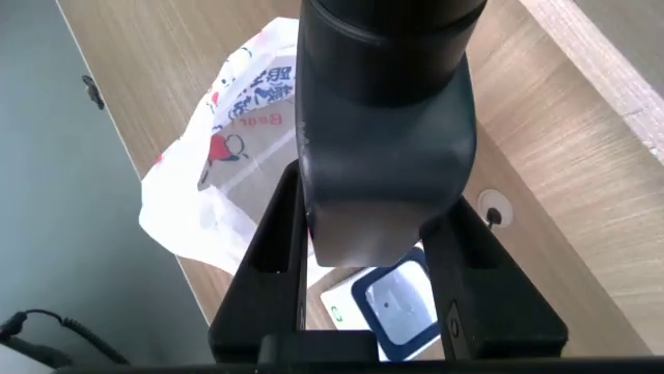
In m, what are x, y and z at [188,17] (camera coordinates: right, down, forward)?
(-0.190, -0.225, 0.445)

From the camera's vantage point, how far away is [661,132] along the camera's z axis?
20.5 cm

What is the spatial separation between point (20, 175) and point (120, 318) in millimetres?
486

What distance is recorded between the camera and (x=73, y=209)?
90.2 centimetres

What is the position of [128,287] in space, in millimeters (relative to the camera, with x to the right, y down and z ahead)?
(-525, 259, 864)

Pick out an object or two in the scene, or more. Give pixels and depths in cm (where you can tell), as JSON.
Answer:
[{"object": "scanner", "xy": [389, 301]}, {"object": "bag", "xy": [228, 166], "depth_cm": 41.0}, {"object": "black bottle", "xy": [384, 135]}]

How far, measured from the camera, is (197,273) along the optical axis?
0.340m

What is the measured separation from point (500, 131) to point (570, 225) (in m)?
0.131

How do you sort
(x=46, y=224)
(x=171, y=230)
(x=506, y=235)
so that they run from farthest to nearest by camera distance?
(x=46, y=224) > (x=506, y=235) > (x=171, y=230)

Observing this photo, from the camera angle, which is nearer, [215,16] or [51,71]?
[215,16]

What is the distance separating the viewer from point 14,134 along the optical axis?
3.080 feet

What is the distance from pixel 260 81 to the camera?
426 millimetres

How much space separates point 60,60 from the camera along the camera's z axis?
1.044 metres

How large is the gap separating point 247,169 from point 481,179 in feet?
1.021

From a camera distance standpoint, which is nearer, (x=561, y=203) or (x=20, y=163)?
(x=561, y=203)

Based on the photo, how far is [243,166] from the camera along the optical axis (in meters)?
0.415

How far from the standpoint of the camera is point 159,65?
40.9 centimetres

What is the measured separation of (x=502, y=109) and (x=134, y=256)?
3.022ft
